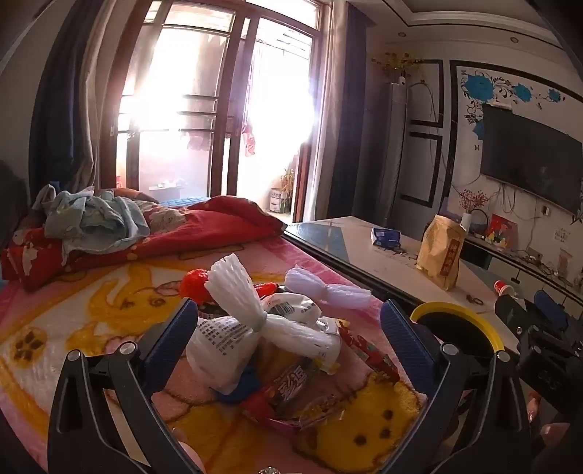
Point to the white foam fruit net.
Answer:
(254, 314)

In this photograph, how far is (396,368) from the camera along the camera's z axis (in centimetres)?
22.5

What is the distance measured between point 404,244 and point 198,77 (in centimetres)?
179.9

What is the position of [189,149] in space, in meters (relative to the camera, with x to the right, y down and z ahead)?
(-0.736, -0.657, 1.428)

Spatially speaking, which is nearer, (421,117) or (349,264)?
(349,264)

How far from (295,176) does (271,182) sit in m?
0.932

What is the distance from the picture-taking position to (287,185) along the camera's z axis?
10.047ft

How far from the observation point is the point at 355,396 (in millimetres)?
199

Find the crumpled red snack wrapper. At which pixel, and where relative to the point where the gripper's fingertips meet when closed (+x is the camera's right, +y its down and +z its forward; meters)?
(291,390), offset (0.002, 0.112, 0.052)

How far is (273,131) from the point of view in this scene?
244.9 centimetres

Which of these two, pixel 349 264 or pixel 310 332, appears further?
pixel 349 264

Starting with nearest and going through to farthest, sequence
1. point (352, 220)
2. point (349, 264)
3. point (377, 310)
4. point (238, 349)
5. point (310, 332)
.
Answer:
point (238, 349) < point (310, 332) < point (377, 310) < point (349, 264) < point (352, 220)

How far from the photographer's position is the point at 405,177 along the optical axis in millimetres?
2252

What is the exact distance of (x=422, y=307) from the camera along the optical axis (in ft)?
1.492

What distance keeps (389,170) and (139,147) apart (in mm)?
2233

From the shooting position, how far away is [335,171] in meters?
1.932

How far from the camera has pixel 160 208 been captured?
557 millimetres

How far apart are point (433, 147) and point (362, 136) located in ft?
2.745

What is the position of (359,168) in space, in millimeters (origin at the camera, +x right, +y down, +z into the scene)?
(707, -727, 2144)
